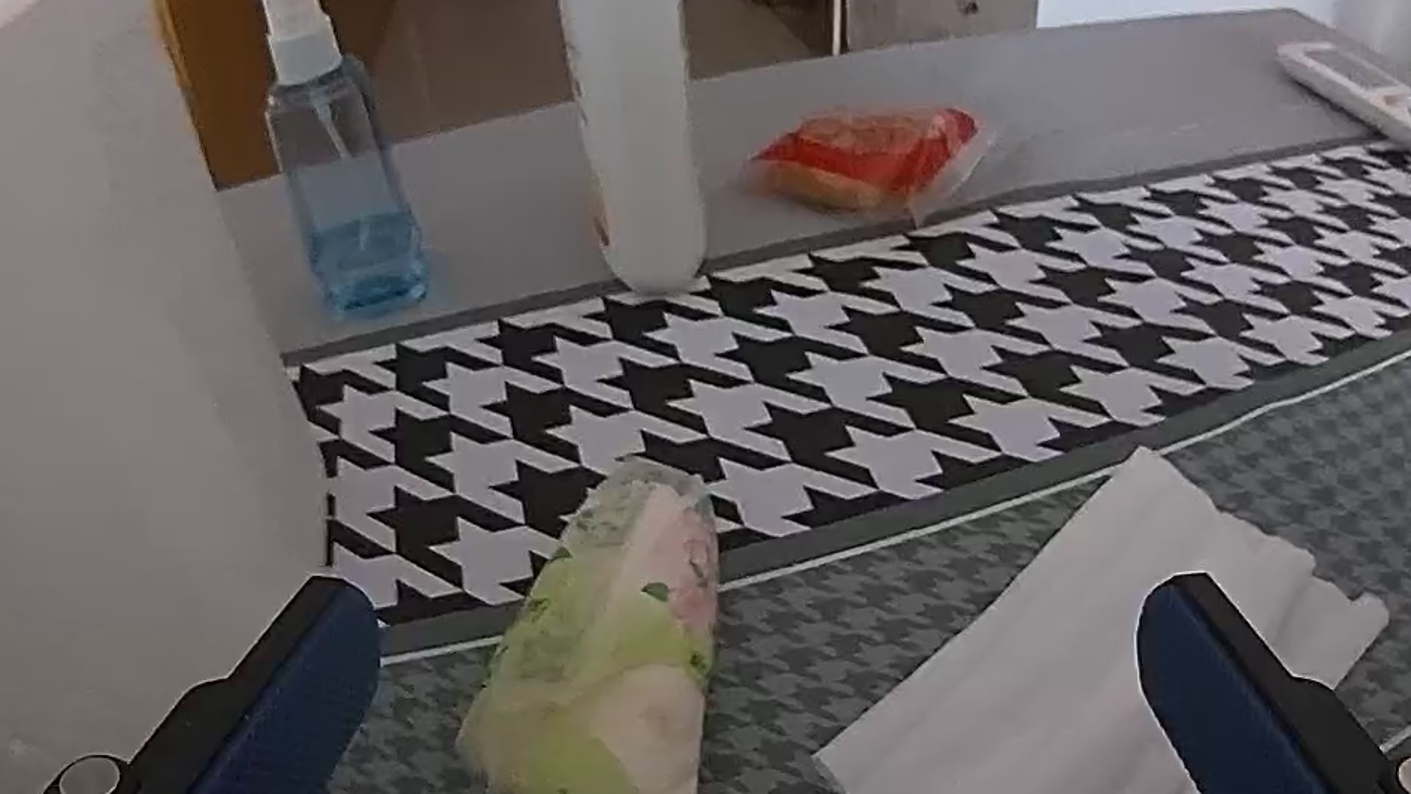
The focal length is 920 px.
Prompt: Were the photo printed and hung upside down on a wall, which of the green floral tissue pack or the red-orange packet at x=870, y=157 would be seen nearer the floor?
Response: The red-orange packet

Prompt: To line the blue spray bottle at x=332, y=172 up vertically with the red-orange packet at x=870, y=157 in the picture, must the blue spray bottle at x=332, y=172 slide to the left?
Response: No

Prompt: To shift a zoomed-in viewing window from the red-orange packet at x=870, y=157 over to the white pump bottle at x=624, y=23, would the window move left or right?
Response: Left

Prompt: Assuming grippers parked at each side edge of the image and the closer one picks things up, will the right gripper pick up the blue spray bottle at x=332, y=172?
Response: No

